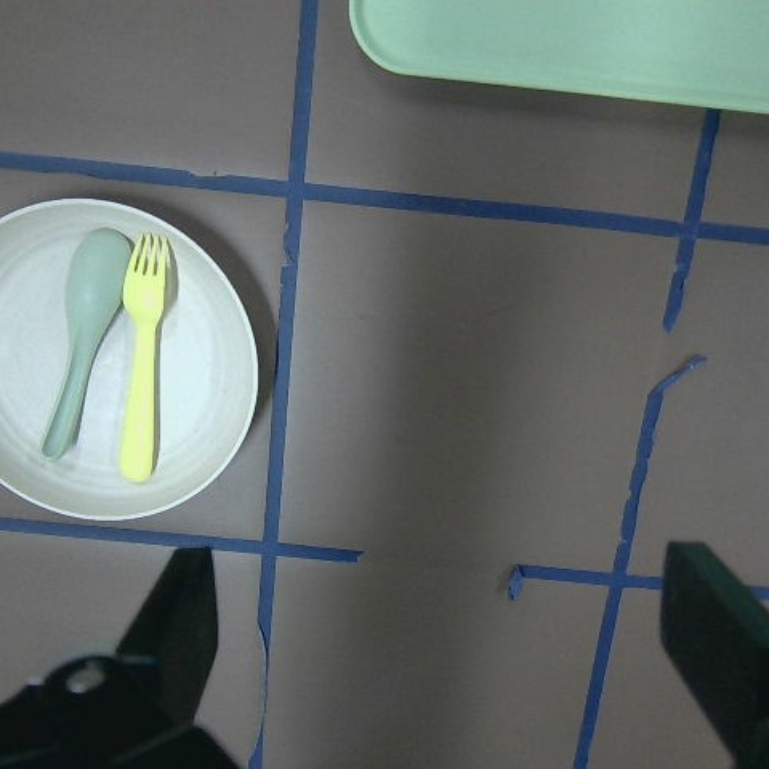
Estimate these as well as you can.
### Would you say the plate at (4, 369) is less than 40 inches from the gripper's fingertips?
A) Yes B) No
A) Yes

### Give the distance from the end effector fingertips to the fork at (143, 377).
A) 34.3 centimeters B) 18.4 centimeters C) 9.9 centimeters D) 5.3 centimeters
A) 34.3 centimeters

